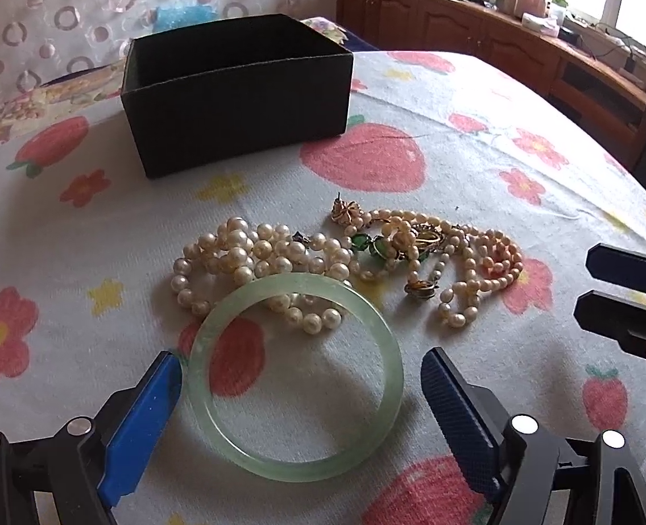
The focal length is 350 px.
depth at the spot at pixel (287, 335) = 13.0 cm
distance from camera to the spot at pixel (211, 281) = 13.7 cm
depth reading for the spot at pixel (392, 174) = 19.5 cm
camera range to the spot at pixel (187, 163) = 18.3 cm
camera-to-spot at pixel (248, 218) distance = 16.6 cm
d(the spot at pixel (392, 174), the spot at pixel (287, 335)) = 11.4 cm
